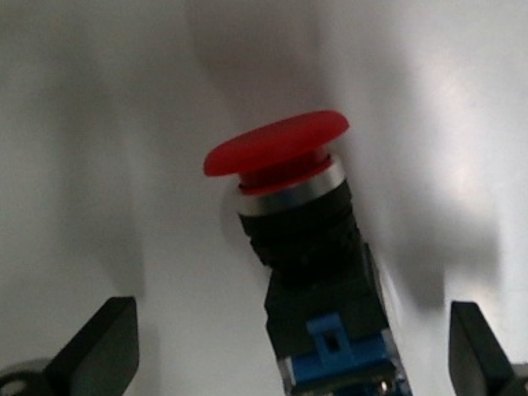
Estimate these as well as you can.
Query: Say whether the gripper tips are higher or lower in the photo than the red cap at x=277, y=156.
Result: Lower.
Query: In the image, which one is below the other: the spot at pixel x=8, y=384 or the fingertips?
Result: The spot at pixel x=8, y=384.
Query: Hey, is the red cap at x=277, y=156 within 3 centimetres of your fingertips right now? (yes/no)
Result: No.
